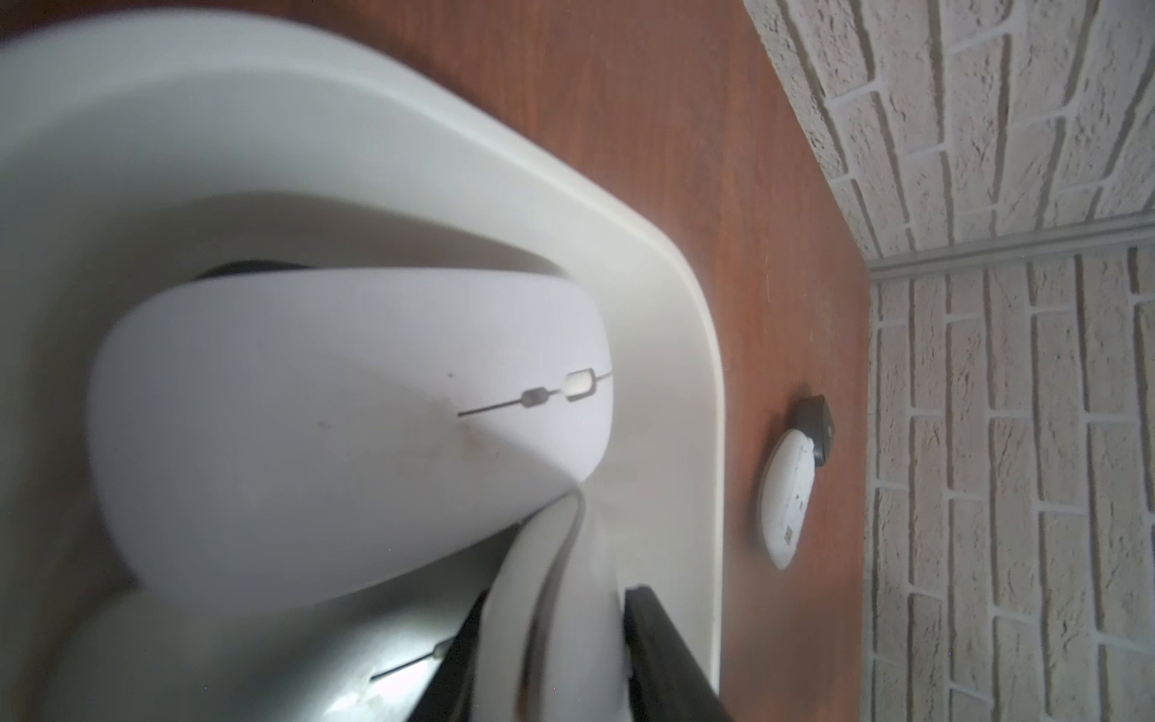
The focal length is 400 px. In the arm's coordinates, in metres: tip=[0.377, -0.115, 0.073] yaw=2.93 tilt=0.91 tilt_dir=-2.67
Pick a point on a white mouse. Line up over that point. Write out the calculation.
White mouse: pixel (331, 422)
Spot straight below the gripper: (445, 538)
Error right in the picture ≈ -0.049 m
Error up in the picture ≈ 0.041 m
Picture right, in the arm's axes = (cos(yaw), sin(yaw)) = (cos(2.93), sin(2.93)) = (-0.978, 0.210)
Picture up, in the arm's axes = (-sin(yaw), cos(yaw)) = (-0.210, -0.978)
Move = error right * picture right + error up * picture up = -0.049 * (-0.978, 0.210) + 0.041 * (-0.210, -0.978) = (0.039, -0.050) m
Goal = tip + move = (0.377, -0.115) + (0.039, -0.050) = (0.416, -0.165) m
Distance to move = sqrt(0.039^2 + (-0.050)^2) = 0.063 m
Lined up already (within 0.02 m)? 0.063 >= 0.02, so no
